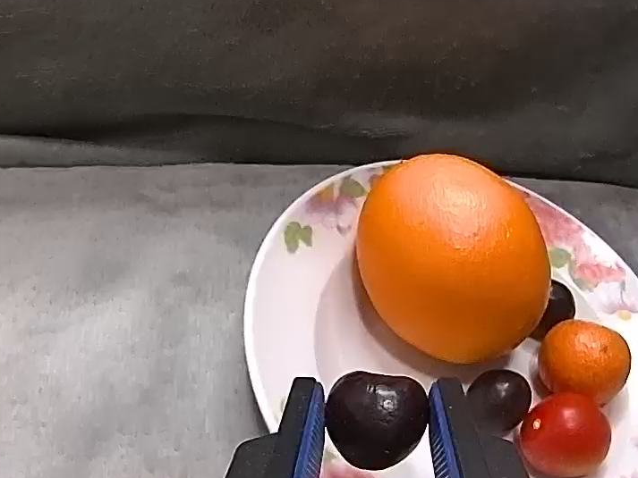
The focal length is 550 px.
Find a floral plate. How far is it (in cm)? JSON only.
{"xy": [310, 322], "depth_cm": 18.4}
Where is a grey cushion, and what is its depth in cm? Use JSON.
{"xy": [86, 293], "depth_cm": 17.9}
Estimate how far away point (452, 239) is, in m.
0.172
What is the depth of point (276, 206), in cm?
23.6
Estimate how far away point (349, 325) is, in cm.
20.0
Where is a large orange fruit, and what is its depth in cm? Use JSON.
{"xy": [455, 269], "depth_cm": 17.1}
